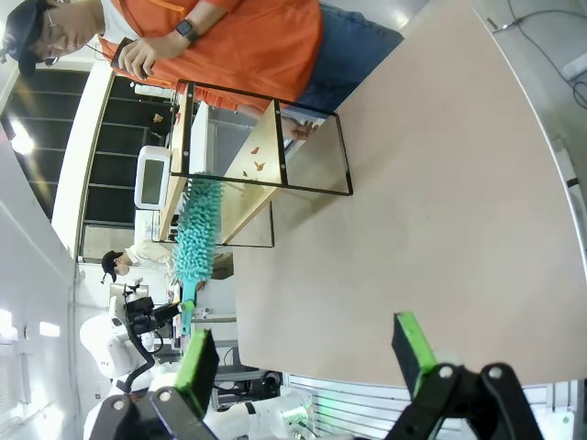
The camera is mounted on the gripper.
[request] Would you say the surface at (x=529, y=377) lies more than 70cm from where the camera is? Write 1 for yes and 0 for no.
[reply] 0
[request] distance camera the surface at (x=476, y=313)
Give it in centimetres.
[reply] 38.8
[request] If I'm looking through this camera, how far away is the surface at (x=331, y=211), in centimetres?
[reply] 72.5
